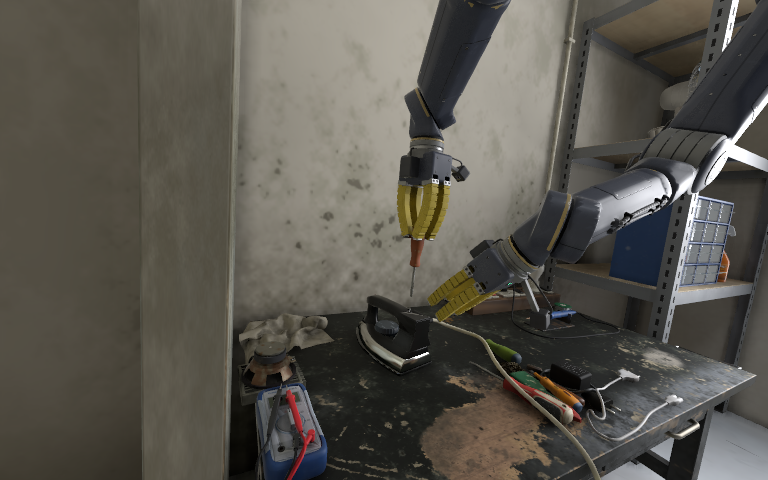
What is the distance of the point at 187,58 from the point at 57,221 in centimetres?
57.6

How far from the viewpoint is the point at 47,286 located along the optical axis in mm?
578

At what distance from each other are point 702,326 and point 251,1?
2097mm

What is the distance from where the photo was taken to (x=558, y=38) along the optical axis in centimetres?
107.7

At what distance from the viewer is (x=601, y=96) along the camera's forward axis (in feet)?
4.038

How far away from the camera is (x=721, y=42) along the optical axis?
792 millimetres

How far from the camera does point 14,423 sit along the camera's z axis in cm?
58.6

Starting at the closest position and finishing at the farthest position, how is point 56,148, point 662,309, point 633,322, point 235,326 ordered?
point 56,148, point 235,326, point 662,309, point 633,322

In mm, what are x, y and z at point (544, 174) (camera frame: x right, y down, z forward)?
(625, -255, 1148)

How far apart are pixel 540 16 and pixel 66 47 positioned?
1.298m

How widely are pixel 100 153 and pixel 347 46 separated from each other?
597 millimetres

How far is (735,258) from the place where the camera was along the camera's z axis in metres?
1.263

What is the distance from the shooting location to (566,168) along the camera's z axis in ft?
3.809

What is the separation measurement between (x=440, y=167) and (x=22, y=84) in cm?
75.9

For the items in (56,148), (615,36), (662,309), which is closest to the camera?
(56,148)

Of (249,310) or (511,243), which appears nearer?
(511,243)

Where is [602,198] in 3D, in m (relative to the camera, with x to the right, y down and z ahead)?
(0.298, -0.057, 0.402)

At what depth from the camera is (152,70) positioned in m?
0.244

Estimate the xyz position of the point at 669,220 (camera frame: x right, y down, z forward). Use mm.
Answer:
(888, -61, 917)

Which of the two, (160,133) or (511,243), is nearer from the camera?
(160,133)

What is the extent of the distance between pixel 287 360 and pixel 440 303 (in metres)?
0.621

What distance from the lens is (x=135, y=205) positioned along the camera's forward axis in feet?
2.032

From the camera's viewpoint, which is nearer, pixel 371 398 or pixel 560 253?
pixel 560 253
